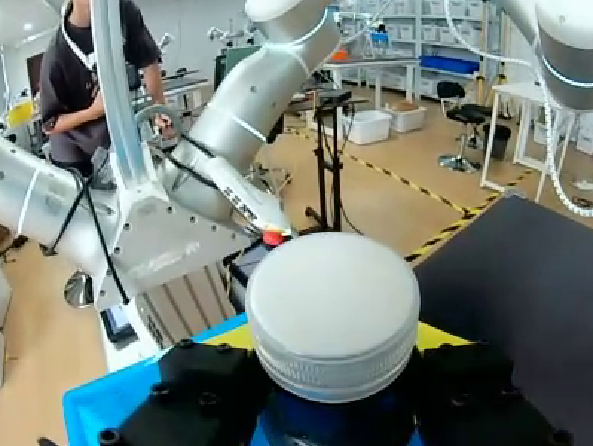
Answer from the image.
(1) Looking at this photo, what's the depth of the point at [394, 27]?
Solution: About 159.7 in.
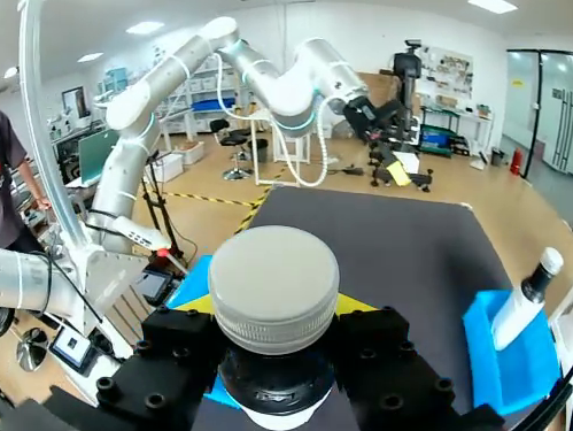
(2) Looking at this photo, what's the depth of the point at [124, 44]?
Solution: About 149.7 in.
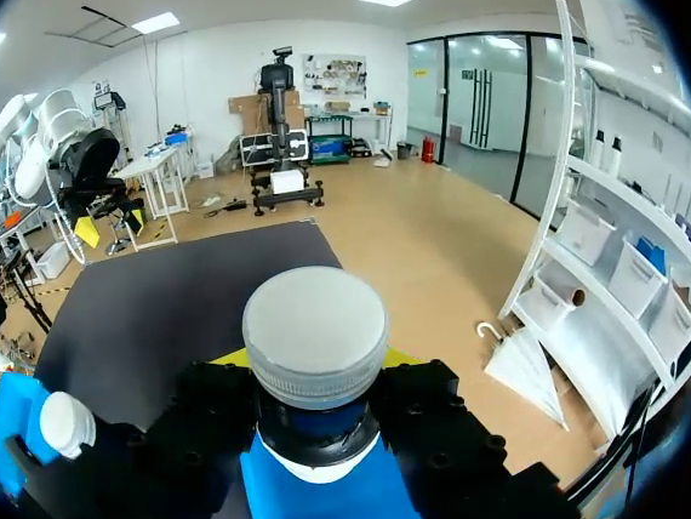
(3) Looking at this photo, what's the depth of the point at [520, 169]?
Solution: About 99.2 in.
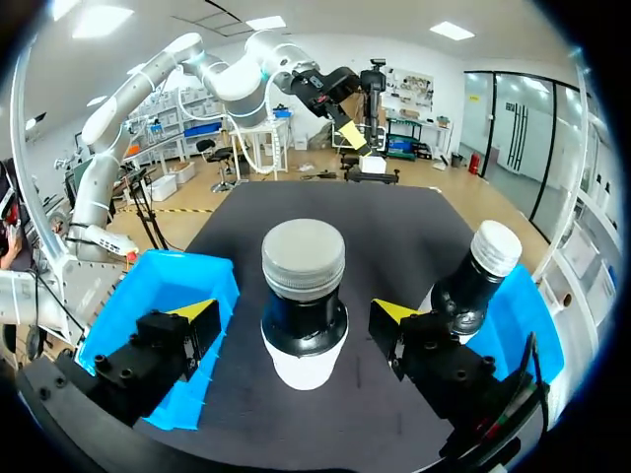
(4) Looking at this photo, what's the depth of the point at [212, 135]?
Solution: About 144.4 in.
